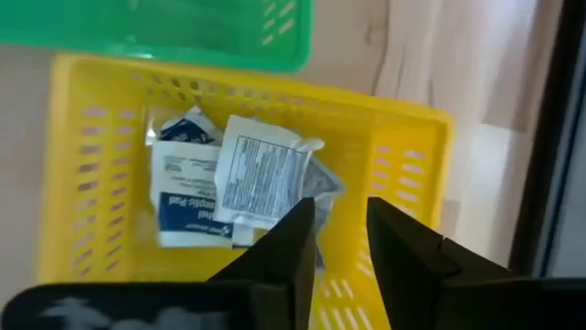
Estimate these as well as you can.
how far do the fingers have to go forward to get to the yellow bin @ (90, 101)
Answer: 0.024m
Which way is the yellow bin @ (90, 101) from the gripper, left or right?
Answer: left
